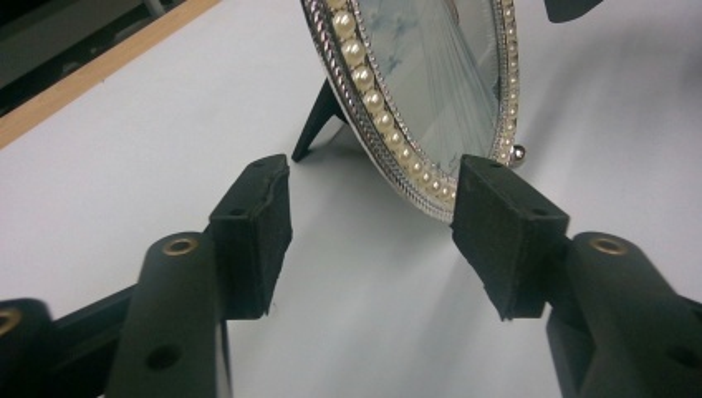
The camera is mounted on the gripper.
[INFO] depth reading for the surface at (563, 35): 279 millimetres
[INFO] the surface at (262, 367) distance to camera: 157 millimetres
[INFO] the surface at (53, 163) depth from viewpoint: 266 millimetres
